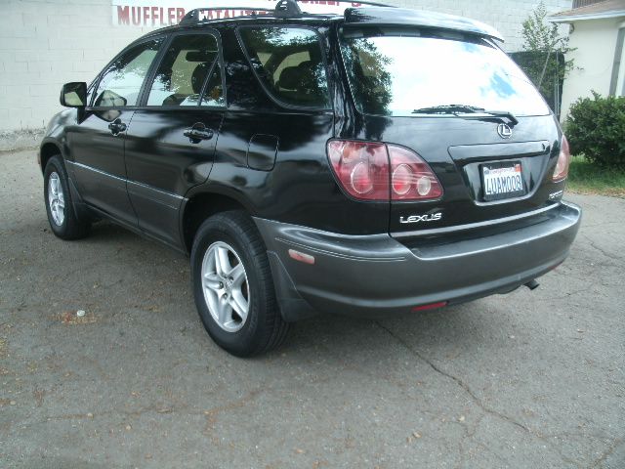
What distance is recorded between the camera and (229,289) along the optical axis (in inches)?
135

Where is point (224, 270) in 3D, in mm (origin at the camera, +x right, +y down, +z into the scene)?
(-506, 204, 3451)

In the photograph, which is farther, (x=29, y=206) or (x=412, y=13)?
(x=29, y=206)

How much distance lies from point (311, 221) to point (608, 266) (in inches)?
135

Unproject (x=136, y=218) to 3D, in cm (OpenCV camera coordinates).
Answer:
(-126, -11, 430)

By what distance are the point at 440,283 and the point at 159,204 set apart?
196cm

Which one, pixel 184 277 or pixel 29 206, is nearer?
pixel 184 277

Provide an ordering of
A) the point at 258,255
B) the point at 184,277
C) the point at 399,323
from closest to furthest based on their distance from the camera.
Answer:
the point at 258,255 < the point at 399,323 < the point at 184,277

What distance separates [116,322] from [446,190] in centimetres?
230

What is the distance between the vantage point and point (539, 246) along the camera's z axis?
127 inches

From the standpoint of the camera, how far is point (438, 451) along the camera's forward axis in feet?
8.74

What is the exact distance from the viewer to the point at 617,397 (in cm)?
311

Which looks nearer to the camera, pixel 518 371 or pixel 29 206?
pixel 518 371

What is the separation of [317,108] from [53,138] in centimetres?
333

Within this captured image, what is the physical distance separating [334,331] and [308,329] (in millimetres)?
168

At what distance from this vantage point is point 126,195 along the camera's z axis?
428cm

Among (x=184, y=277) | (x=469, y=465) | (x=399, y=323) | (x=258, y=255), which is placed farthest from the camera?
(x=184, y=277)

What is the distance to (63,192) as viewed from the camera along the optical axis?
526cm

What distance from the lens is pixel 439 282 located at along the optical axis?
111 inches

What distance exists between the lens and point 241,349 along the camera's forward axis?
3.35 metres

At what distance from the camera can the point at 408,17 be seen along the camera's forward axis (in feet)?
10.3

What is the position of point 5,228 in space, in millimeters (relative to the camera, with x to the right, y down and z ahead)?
(-3006, -62, 5898)

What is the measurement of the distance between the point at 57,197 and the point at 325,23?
11.5 ft
